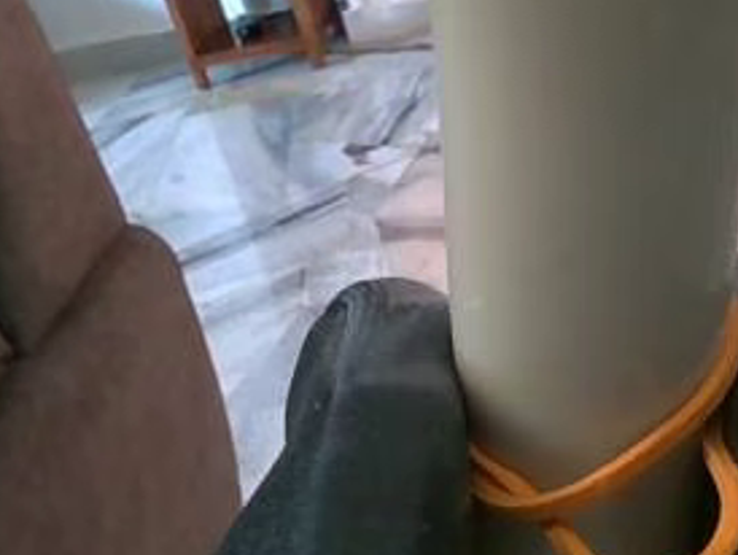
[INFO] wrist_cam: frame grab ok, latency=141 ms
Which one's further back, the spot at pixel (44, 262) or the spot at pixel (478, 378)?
The spot at pixel (44, 262)
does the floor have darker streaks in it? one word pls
Yes
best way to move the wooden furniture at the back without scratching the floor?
Lift it, don't drag it.
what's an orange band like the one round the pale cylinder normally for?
It's normally used to hold things together or keep them in place.
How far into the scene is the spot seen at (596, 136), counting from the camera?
2.6 inches
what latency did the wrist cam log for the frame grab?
The log shows a latency of 141 ms.
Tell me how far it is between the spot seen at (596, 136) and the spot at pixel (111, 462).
33.1 inches
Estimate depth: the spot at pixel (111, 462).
34.2 inches
